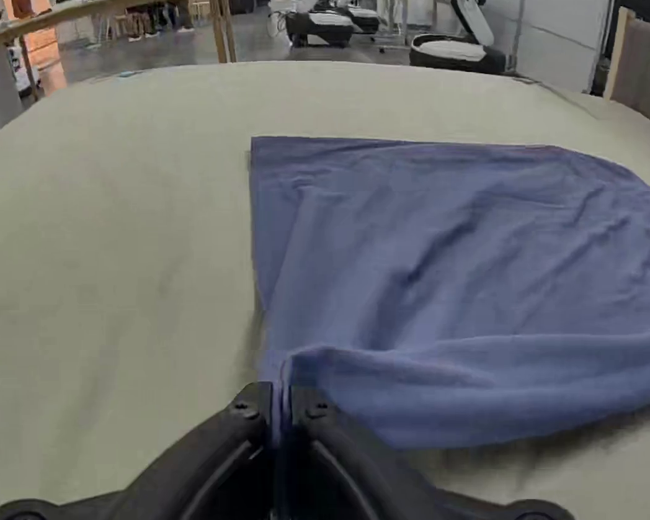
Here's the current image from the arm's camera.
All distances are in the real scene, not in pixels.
1. How far from the point at <139, 172> is the point at <373, 295>?
0.352 m
2. whats closer to the camera the point at <373, 295> or the point at <210, 105>
the point at <373, 295>
3. What's the depth to the point at <211, 378>?
0.214 m
